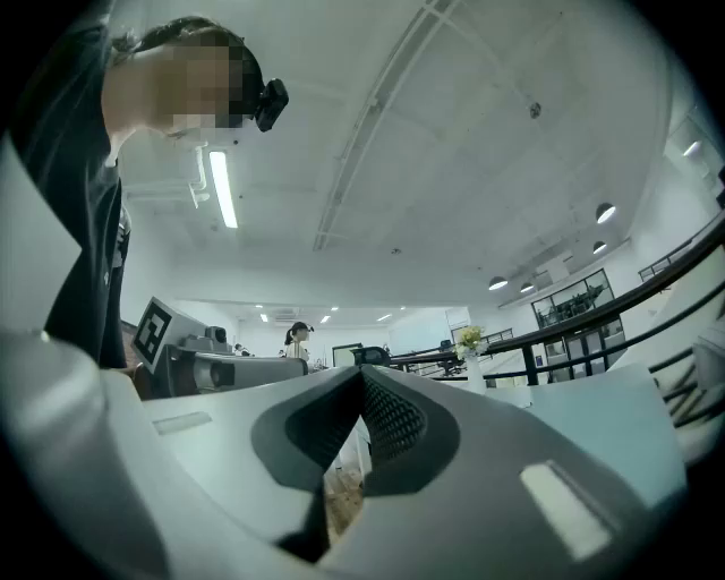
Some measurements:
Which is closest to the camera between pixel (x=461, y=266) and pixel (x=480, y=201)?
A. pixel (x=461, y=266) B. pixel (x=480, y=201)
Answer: B. pixel (x=480, y=201)
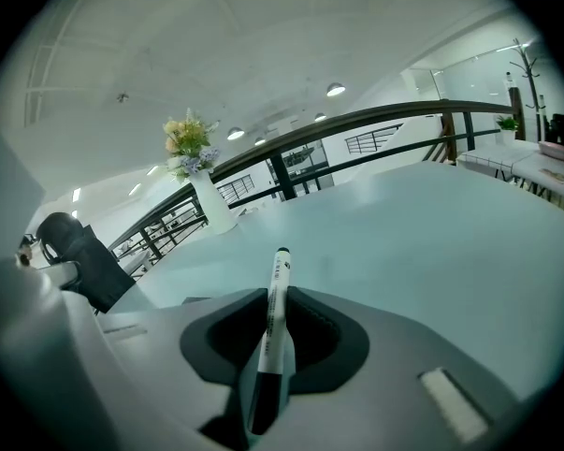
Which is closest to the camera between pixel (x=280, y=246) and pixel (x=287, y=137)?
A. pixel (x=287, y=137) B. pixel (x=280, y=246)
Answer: B. pixel (x=280, y=246)
